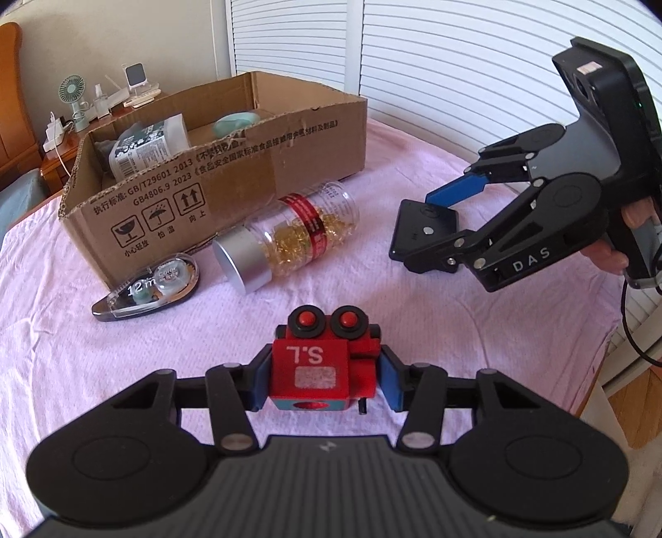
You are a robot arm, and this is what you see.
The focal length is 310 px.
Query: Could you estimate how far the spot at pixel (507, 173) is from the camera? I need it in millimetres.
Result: 193 millimetres
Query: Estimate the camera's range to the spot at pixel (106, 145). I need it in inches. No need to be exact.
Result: 10 inches
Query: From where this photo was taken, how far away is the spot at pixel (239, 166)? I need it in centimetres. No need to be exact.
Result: 20 centimetres
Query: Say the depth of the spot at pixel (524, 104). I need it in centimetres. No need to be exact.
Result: 35 centimetres
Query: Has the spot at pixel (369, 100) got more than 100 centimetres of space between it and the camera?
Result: no
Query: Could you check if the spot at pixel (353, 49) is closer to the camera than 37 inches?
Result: yes
